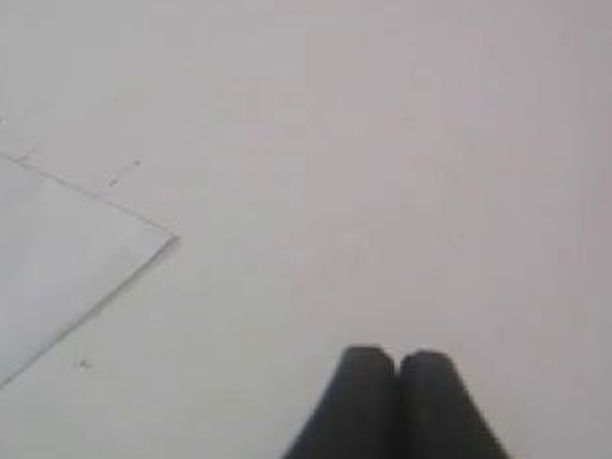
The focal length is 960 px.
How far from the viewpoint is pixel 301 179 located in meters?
0.408

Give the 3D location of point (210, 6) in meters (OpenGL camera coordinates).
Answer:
(-0.052, 0.121, -0.527)

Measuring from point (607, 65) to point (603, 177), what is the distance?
0.092 m

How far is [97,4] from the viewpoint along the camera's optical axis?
531 millimetres

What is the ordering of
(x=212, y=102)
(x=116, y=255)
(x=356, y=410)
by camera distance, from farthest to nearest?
(x=212, y=102) > (x=116, y=255) > (x=356, y=410)

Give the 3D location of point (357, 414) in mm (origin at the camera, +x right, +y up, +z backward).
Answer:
(5, -18, -96)

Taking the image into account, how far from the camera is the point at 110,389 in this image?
0.329 metres

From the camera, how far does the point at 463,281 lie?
357 millimetres

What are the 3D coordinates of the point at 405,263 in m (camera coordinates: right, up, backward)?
(0.038, -0.013, -0.366)

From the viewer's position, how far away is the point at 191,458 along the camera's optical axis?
0.306 m

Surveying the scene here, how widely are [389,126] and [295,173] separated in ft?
0.174

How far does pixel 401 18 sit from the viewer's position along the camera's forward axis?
0.511m

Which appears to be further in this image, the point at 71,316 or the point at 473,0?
the point at 473,0

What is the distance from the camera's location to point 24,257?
0.381 m

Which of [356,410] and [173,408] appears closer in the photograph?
[356,410]

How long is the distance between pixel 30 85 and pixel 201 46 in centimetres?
8.4

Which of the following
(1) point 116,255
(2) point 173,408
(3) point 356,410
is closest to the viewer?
(3) point 356,410

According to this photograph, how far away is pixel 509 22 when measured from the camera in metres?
0.503

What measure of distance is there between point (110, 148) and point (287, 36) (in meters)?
0.121

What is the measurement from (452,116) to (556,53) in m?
0.081

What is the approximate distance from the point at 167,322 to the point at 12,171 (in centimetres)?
11.8

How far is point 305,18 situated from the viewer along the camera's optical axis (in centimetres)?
51.2
